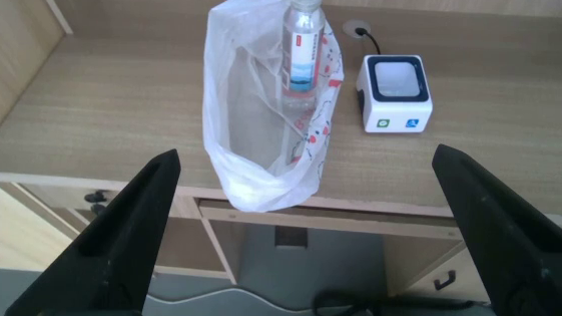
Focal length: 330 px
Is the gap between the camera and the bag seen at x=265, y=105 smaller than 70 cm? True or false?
true

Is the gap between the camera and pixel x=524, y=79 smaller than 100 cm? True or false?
true

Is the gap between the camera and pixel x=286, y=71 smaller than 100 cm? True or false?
true

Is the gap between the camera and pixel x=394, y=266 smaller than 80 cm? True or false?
false

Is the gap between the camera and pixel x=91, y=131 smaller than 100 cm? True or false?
true

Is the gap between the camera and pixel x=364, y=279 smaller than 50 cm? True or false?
false

